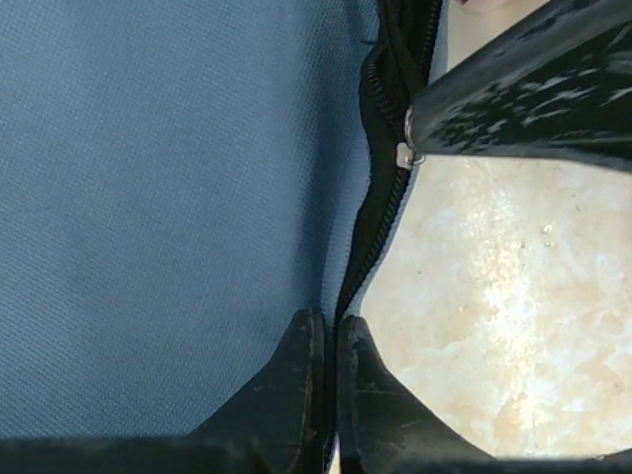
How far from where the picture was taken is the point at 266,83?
0.631ft

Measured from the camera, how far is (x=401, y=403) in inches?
3.56

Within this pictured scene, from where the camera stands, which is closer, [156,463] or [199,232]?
[156,463]

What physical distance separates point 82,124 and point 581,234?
21.5cm

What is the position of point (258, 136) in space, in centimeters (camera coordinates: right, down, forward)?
(-1.8, -3.1, 19.5)

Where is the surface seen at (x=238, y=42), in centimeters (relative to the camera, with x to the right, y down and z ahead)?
(-2.3, -5.8, 18.7)

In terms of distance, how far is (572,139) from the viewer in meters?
0.110

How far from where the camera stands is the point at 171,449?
34 millimetres

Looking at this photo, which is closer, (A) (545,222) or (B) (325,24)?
(B) (325,24)

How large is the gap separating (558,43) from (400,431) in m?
0.062

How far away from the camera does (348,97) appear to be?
19.8cm

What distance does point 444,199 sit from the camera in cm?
27.0

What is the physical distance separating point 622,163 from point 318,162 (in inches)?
4.14

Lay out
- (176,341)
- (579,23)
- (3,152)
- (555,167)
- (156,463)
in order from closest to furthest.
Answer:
(156,463) → (579,23) → (3,152) → (176,341) → (555,167)

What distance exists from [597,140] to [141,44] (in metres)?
0.127

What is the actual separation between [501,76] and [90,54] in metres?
0.121

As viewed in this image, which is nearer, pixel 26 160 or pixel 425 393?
pixel 26 160

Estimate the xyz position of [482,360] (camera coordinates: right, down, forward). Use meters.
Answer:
(0.076, 0.056, 0.277)

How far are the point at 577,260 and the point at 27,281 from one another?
0.742 feet

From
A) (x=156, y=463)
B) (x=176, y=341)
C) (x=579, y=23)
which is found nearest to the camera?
(x=156, y=463)

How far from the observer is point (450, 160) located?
270 millimetres

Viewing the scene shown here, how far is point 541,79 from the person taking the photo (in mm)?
99

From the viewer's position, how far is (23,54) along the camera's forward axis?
16.9 cm
